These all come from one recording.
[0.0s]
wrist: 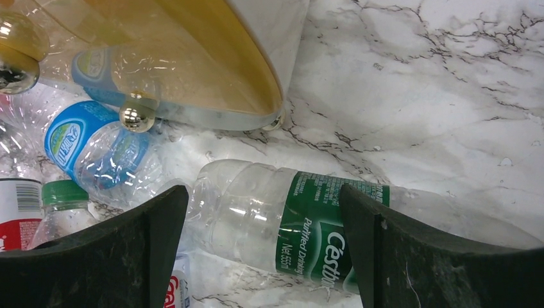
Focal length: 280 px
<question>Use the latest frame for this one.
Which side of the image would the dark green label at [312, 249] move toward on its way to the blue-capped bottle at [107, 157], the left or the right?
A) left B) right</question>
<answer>A</answer>
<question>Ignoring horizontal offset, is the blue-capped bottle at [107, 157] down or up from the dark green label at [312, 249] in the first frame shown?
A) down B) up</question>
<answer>B</answer>
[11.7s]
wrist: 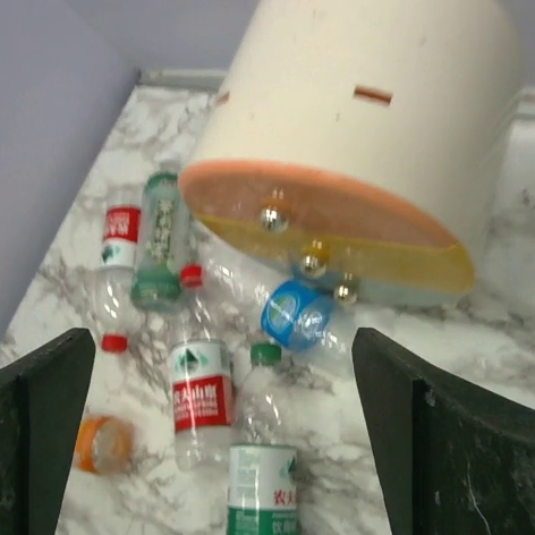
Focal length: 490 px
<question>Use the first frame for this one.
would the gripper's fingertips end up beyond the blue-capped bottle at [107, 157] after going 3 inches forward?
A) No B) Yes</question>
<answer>B</answer>
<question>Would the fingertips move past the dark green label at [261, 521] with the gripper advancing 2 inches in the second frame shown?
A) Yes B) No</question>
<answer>A</answer>
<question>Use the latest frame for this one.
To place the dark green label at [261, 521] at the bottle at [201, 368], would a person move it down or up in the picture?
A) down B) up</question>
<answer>B</answer>
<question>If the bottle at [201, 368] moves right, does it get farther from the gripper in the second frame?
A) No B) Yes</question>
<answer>A</answer>
